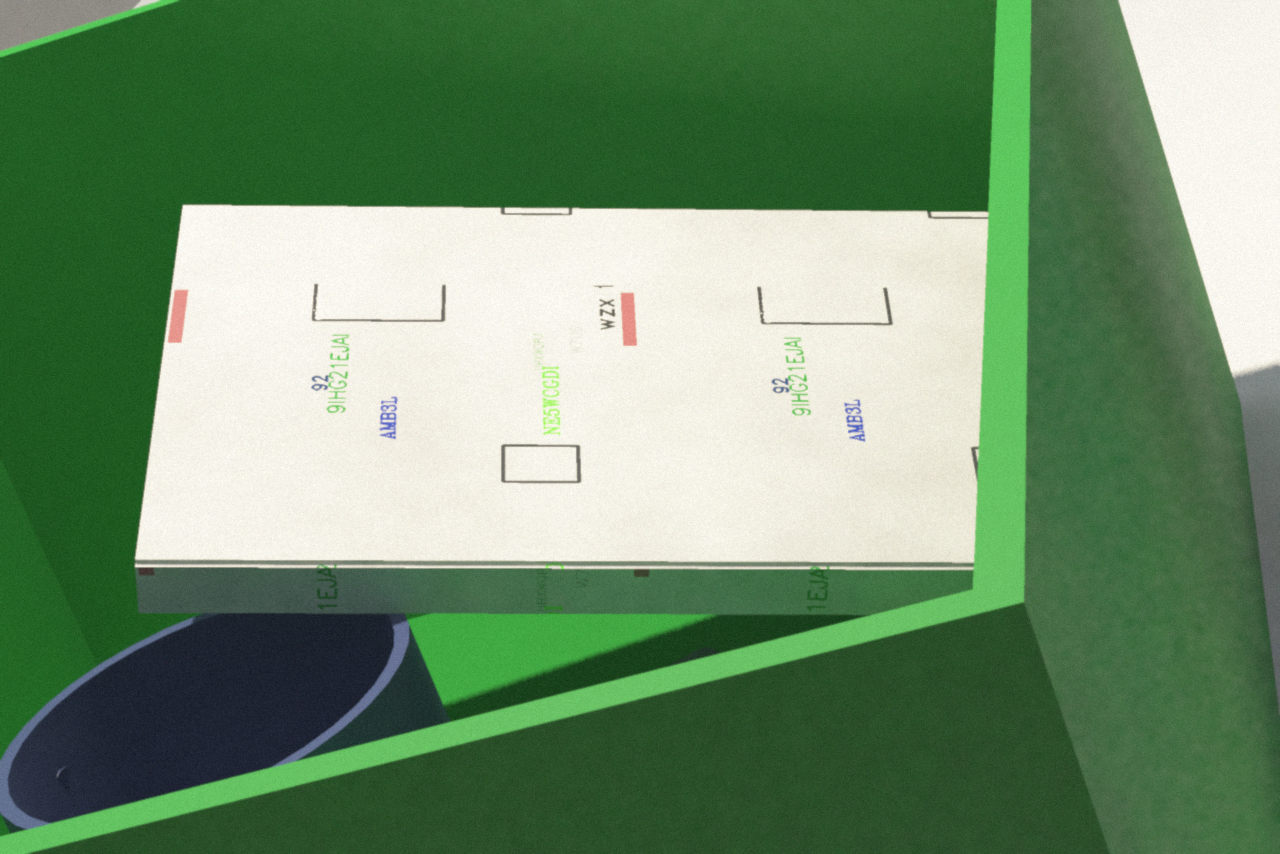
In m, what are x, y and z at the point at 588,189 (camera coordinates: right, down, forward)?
(-0.012, -0.055, 0.768)

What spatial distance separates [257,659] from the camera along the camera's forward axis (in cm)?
66.6

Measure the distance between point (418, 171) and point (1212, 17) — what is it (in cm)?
35.2

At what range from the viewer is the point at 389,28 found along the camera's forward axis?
0.757m

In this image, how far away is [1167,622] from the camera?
49.4cm

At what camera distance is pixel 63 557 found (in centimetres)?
82.7

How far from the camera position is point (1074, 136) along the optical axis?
1.819 feet

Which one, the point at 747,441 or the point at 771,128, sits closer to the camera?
the point at 747,441

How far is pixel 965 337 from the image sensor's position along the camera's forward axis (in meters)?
0.688

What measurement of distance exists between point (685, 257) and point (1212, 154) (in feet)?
0.880

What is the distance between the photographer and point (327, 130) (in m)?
0.769

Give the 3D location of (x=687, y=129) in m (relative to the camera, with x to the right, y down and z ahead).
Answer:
(0.011, -0.069, 0.759)

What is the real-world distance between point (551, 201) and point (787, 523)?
159mm

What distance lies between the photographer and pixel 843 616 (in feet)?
2.442

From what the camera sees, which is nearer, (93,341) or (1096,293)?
(1096,293)

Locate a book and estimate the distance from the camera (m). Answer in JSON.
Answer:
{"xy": [565, 412], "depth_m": 0.663}

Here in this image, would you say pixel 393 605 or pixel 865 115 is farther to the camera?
pixel 865 115

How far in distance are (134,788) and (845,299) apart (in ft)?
0.589
